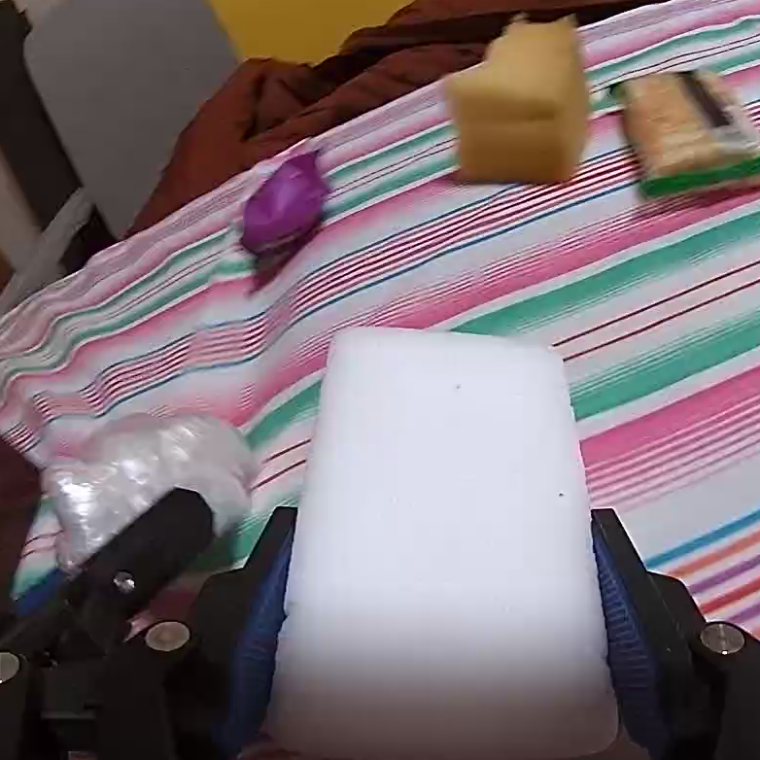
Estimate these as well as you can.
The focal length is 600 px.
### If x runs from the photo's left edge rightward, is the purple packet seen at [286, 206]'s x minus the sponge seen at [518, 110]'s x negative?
yes

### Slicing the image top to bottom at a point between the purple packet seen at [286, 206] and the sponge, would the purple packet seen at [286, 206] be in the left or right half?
left

